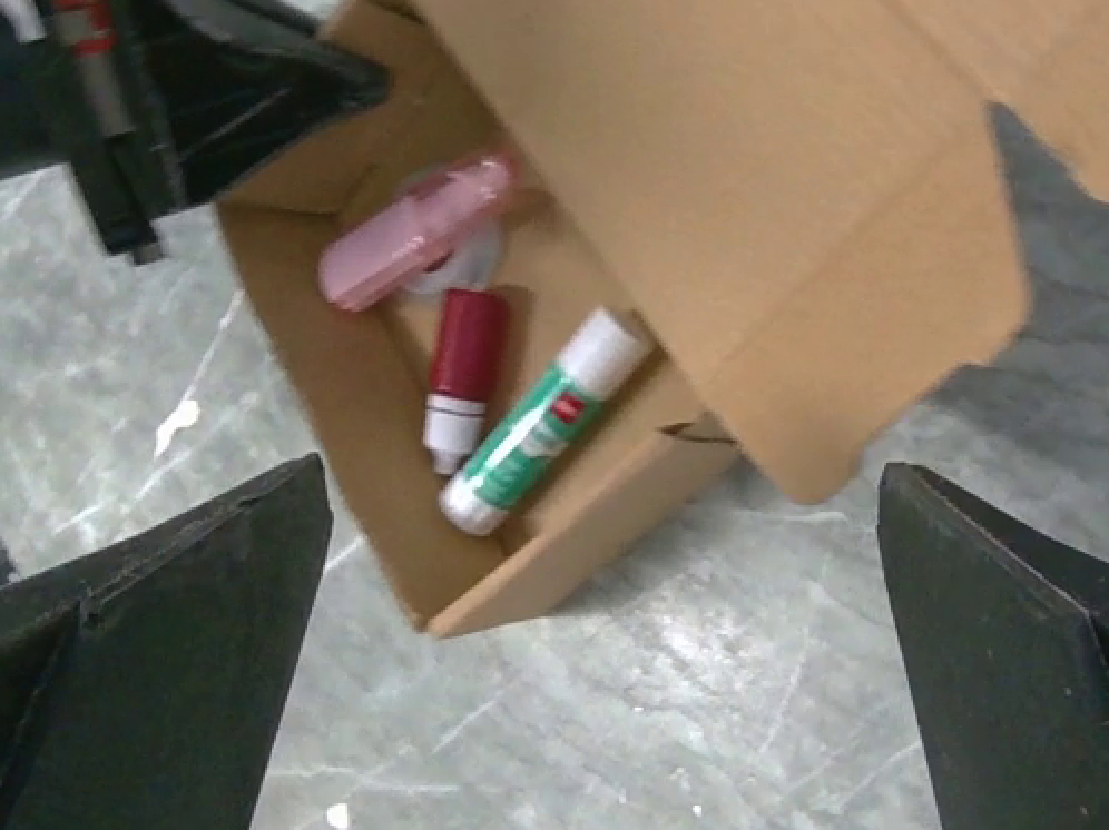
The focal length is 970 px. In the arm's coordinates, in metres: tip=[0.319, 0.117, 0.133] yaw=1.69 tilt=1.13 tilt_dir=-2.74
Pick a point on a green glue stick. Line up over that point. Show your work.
Green glue stick: pixel (606, 348)
Where the gripper would land: (862, 511)
Error right in the image ≈ -0.066 m
Error up in the image ≈ 0.047 m
Image right, in the arm's axes = (cos(yaw), sin(yaw)) = (cos(1.69), sin(1.69)) = (-0.119, 0.993)
Image up, in the arm's axes = (-sin(yaw), cos(yaw)) = (-0.993, -0.119)
Move = error right × image right + error up × image up = -0.066 × (-0.119, 0.993) + 0.047 × (-0.993, -0.119) = (-0.039, -0.071) m
Goal = tip + move = (0.319, 0.117) + (-0.039, -0.071) = (0.280, 0.046) m
Length of the move = √((-0.039)² + (-0.071)²) = 0.081 m
Lined up to begin with (within 0.02 m)? 0.081 ≥ 0.02, so no
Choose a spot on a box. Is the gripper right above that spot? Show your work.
Box: pixel (738, 14)
Where the gripper would land: (862, 511)
Error right in the image ≈ -0.004 m
Error up in the image ≈ 0.111 m
Image right, in the arm's axes = (cos(yaw), sin(yaw)) = (cos(1.69), sin(1.69)) = (-0.119, 0.993)
Image up, in the arm's axes = (-sin(yaw), cos(yaw)) = (-0.993, -0.119)
Move = error right × image right + error up × image up = -0.004 × (-0.119, 0.993) + 0.111 × (-0.993, -0.119) = (-0.110, -0.017) m
Goal = tip + move = (0.319, 0.117) + (-0.110, -0.017) = (0.209, 0.100) m
Length of the move = √((-0.110)² + (-0.017)²) = 0.111 m
Lined up (within 0.02 m)? 0.111 ≥ 0.02, so no
